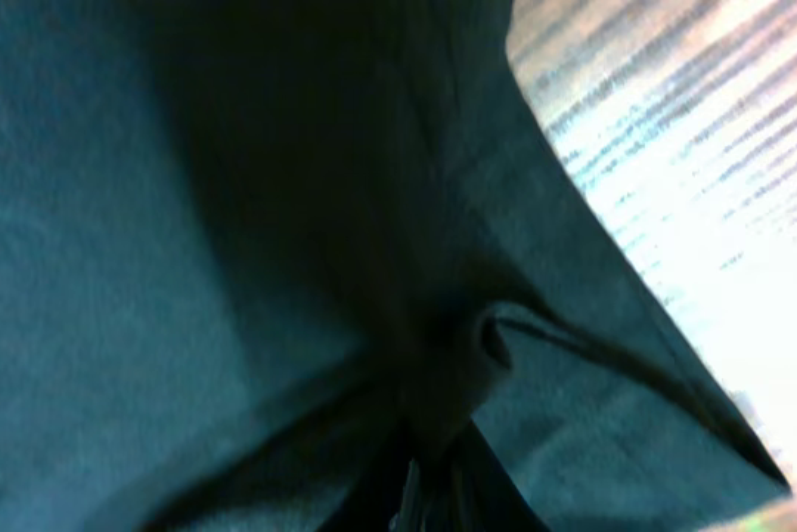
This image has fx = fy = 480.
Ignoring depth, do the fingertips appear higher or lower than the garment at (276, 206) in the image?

In the image, the fingertips appear lower than the garment at (276, 206).

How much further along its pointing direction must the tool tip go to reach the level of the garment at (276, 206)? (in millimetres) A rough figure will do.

Still 10 mm.

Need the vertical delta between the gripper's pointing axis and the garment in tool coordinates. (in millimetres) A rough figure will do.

Estimate: 45 mm up.

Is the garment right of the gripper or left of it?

Confirmed: left.

